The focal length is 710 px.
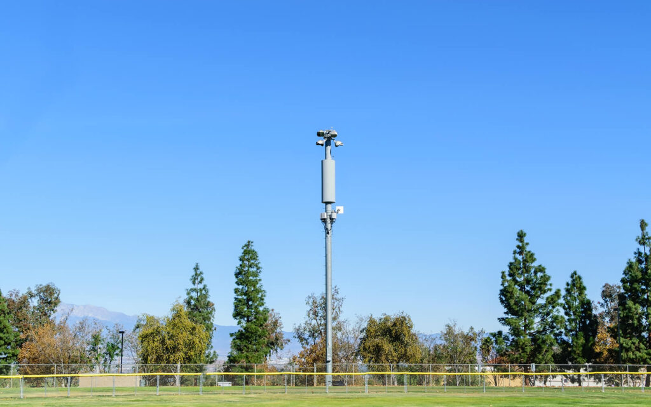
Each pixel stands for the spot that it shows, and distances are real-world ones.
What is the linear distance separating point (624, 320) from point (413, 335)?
20.4 meters

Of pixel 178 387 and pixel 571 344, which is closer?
pixel 178 387

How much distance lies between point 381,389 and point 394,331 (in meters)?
22.5

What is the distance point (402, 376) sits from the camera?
5528 centimetres

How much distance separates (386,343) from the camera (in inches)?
2751

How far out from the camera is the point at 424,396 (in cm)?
4303

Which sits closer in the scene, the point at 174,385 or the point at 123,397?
the point at 123,397

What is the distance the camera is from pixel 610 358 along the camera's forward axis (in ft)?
248

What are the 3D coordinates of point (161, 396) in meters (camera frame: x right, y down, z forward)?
(-9.73, 11.49, 42.09)

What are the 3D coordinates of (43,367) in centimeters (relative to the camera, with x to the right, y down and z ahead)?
(-2465, 1439, 6188)

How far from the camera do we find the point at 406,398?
40.4 m

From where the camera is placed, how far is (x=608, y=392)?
4919 cm

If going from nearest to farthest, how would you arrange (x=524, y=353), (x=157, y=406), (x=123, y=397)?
(x=157, y=406) < (x=123, y=397) < (x=524, y=353)

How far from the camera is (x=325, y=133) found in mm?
47156

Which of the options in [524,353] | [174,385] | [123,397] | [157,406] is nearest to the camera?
[157,406]

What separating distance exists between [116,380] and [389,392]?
30.0m

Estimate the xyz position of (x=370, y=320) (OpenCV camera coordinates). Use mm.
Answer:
(4619, 11952, 71938)

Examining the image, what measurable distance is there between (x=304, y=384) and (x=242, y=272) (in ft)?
88.4

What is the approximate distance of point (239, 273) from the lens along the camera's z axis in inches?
3110

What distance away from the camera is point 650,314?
2640 inches

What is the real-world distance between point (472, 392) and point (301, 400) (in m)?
15.0

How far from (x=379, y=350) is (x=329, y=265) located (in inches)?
1074

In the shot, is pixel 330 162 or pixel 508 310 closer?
pixel 330 162
